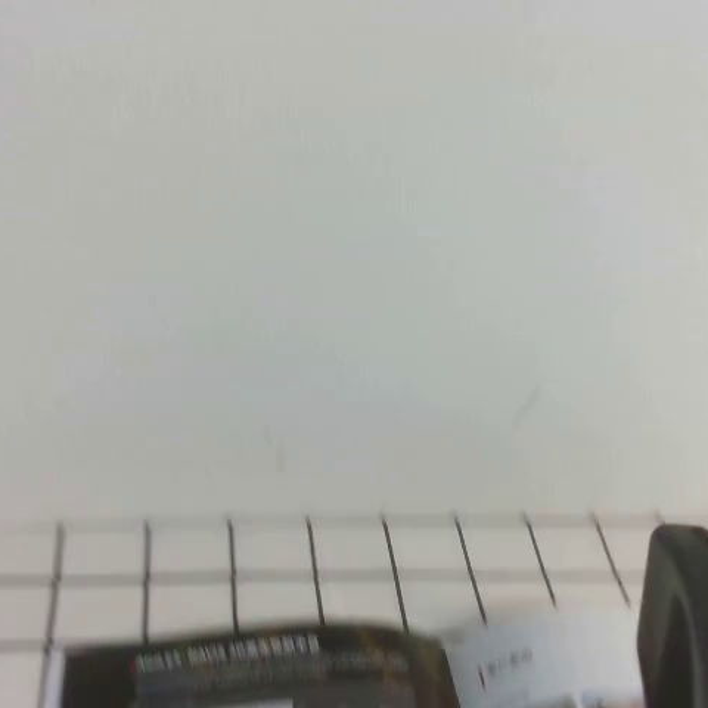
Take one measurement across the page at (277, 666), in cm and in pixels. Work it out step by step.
Actual size ~ 21.5 cm
Endpoints: (61, 666), (447, 666)
Size in pixels = 447 - 61 = 386 px
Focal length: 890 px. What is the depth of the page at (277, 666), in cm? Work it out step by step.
Distance from the camera = focal length * actual size / size in pixels = 890 * 21.5 / 386 = 49.6 cm
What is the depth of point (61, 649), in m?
0.498
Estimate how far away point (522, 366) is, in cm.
52.0
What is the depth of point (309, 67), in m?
0.399
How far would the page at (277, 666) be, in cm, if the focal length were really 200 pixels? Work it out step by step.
Distance from the camera = focal length * actual size / size in pixels = 200 * 21.5 / 386 = 11.1 cm
